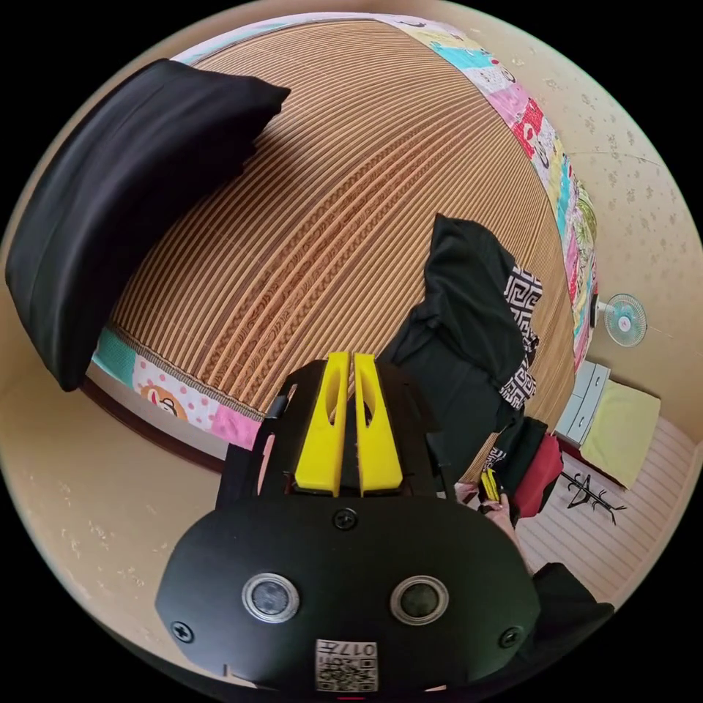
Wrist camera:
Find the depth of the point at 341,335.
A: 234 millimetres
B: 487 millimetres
A
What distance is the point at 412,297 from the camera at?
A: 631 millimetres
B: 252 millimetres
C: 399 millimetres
B
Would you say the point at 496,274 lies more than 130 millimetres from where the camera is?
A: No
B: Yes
B
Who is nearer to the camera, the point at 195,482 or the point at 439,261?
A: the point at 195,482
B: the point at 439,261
B
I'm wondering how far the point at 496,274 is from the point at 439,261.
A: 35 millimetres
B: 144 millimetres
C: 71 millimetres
B
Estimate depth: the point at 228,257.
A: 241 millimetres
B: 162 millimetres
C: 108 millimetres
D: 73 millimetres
B
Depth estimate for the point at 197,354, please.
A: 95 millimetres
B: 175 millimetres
B
